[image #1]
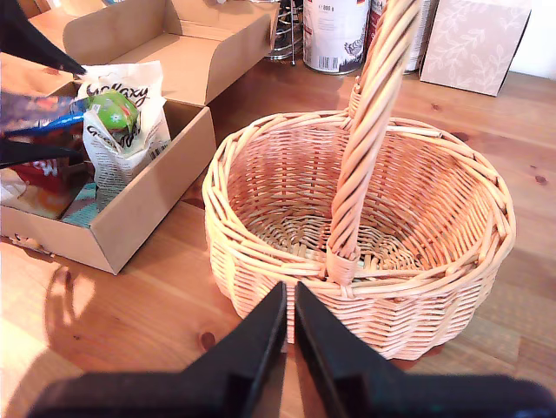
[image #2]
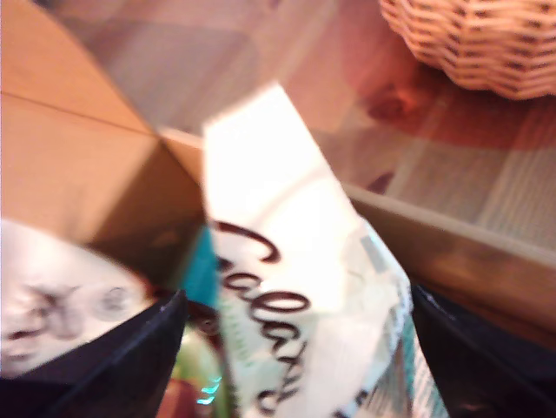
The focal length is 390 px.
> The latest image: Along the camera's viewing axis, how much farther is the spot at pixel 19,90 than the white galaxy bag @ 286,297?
The extra depth of the spot at pixel 19,90 over the white galaxy bag @ 286,297 is 88 millimetres.
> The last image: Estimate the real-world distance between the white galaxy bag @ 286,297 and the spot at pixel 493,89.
The white galaxy bag @ 286,297 and the spot at pixel 493,89 sit about 156 millimetres from each other.
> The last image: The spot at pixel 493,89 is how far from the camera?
The depth of the spot at pixel 493,89 is 198 millimetres.
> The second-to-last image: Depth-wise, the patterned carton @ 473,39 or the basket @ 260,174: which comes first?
Between the patterned carton @ 473,39 and the basket @ 260,174, the one that comes first in depth is the basket.
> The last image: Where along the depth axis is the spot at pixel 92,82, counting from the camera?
The spot at pixel 92,82 sits 164 millimetres from the camera.
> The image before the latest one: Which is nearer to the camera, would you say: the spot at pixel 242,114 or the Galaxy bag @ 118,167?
Weighing the spot at pixel 242,114 against the Galaxy bag @ 118,167 for camera distance, the nearer is the Galaxy bag @ 118,167.
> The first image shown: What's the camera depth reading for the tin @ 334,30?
The distance from the camera to the tin @ 334,30 comes out to 587 millimetres.
